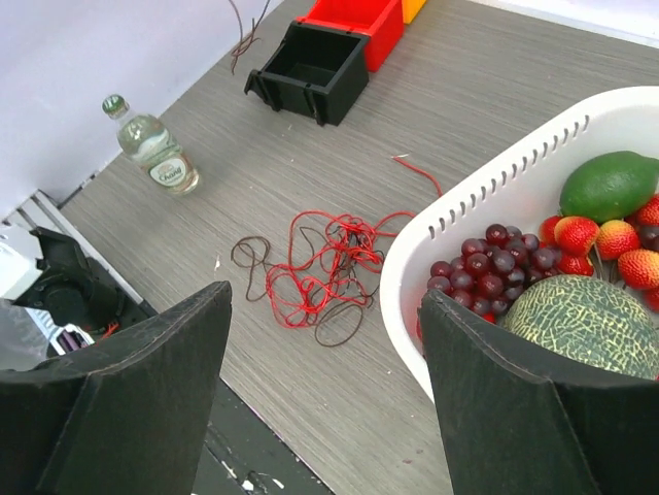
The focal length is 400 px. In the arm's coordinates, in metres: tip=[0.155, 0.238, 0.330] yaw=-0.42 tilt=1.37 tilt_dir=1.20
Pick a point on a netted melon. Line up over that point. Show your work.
Netted melon: at (582, 319)
Going straight down, the gripper lands at: (401, 404)
Offset right in the picture: about 0.150 m
Offset up in the picture: about 0.042 m
Picture right, in the arm's axes = (cos(yaw), sin(yaw)) = (cos(-0.42), sin(-0.42)) = (0.913, -0.408)
Picture up, in the arm's axes = (-sin(yaw), cos(yaw)) = (0.408, 0.913)
Move = offset right * picture right + offset up * picture up = 0.150 * (0.913, -0.408) + 0.042 * (0.408, 0.913) = (0.154, -0.023) m
New position = tip + move = (0.155, 0.238) + (0.154, -0.023) = (0.309, 0.215) m
Length of the move = sqrt(0.154^2 + (-0.023)^2) = 0.156 m
Lined up before the move (within 0.02 m)? 0.156 >= 0.02, so no
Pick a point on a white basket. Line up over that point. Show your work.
White basket: at (513, 190)
Going straight down, the gripper lands at: (401, 404)
Offset right in the picture: about 0.127 m
Offset up in the picture: about 0.169 m
Picture right, in the arm's axes = (cos(yaw), sin(yaw)) = (cos(-0.42), sin(-0.42)) = (0.913, -0.408)
Picture up, in the arm's axes = (-sin(yaw), cos(yaw)) = (0.408, 0.913)
Move = offset right * picture right + offset up * picture up = 0.127 * (0.913, -0.408) + 0.169 * (0.408, 0.913) = (0.185, 0.102) m
New position = tip + move = (0.155, 0.238) + (0.185, 0.102) = (0.340, 0.340) m
Length of the move = sqrt(0.185^2 + 0.102^2) = 0.211 m
Lined up before the move (within 0.02 m)? 0.211 >= 0.02, so no
